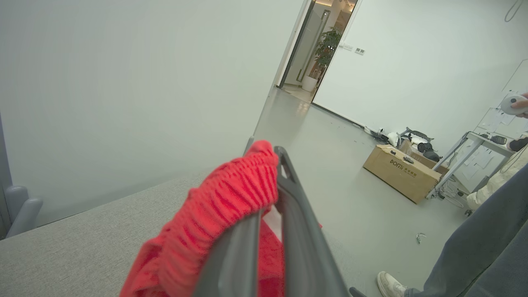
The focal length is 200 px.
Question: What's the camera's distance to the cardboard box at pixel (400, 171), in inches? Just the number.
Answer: 71.4

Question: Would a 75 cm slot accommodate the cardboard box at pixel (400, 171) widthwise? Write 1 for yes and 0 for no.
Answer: 1

